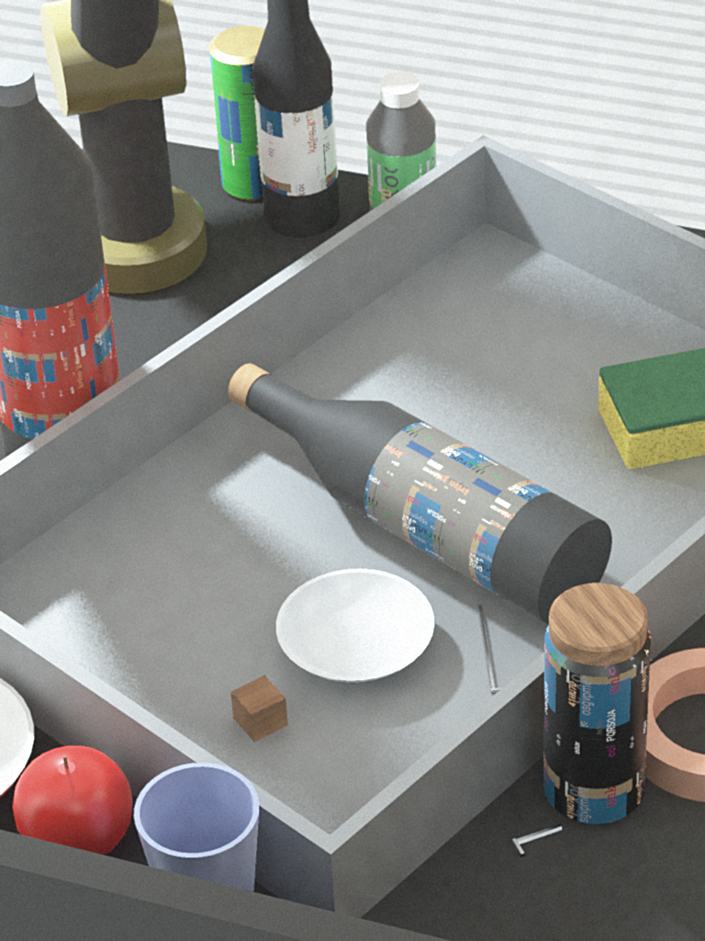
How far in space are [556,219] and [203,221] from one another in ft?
0.89

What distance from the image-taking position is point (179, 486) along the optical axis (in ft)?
6.08

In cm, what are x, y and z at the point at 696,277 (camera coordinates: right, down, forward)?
(25.0, -14.0, 193.7)

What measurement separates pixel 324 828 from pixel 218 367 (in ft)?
1.34

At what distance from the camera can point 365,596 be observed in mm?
1751

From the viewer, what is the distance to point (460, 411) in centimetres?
190.2

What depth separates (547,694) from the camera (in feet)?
5.12

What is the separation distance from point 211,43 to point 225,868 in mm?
779

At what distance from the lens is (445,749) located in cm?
156.0

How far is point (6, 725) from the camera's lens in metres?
1.67

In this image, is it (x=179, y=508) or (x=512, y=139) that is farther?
(x=512, y=139)

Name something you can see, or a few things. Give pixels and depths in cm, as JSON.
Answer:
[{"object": "jar", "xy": [596, 703], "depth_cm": 153.3}, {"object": "hex key", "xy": [486, 651], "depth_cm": 171.6}]

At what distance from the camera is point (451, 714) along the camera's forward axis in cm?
167.9

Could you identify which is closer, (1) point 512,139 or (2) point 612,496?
(2) point 612,496

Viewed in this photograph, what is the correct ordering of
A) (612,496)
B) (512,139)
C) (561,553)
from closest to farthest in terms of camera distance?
1. (561,553)
2. (612,496)
3. (512,139)

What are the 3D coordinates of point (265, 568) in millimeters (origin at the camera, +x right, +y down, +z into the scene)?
(-58, 66, 1788)

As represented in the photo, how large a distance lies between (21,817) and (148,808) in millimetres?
96

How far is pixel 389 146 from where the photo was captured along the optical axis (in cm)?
201.9
